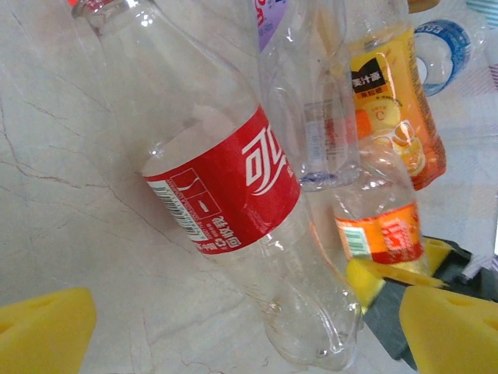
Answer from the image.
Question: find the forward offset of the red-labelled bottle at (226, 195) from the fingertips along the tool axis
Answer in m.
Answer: 0.040

